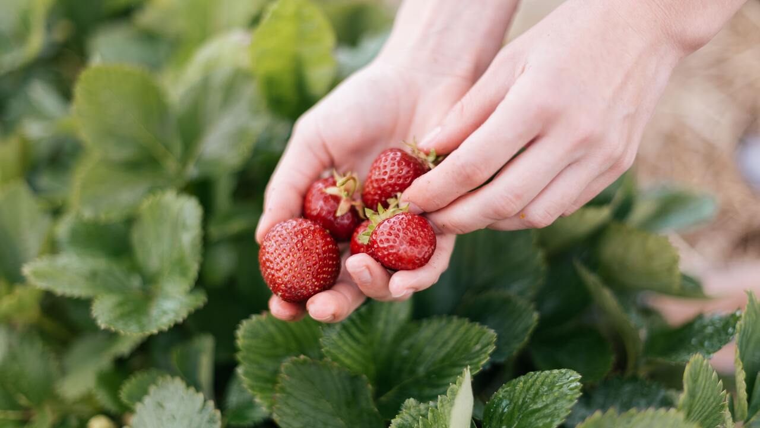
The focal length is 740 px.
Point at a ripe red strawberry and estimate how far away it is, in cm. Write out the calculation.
Location: (298, 260)
Endpoints: (288, 220), (308, 298)
Apparent size = √((308 − 288)² + (298 − 220)²) = 81 px
Real size ≈ 3.3 cm
Distance = focal length × real size ÷ apparent size = 740 × 3.3 ÷ 81 = 30.1 cm
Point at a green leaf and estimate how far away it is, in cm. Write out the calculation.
Location: (431, 359)
Endpoints: (377, 400), (485, 327)
Apparent size = √((485 − 377)² + (400 − 327)²) = 130 px
Real size ≈ 5.3 cm
Distance = focal length × real size ÷ apparent size = 740 × 5.3 ÷ 130 = 30.2 cm
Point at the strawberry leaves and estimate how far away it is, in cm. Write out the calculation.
Location: (138, 274)
Endpoints: (41, 288), (199, 245)
Apparent size = √((199 − 41)² + (288 − 245)²) = 164 px
Real size ≈ 7.8 cm
Distance = focal length × real size ÷ apparent size = 740 × 7.8 ÷ 164 = 35.2 cm
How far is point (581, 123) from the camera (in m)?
0.272
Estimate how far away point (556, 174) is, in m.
0.281
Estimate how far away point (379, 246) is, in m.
0.290
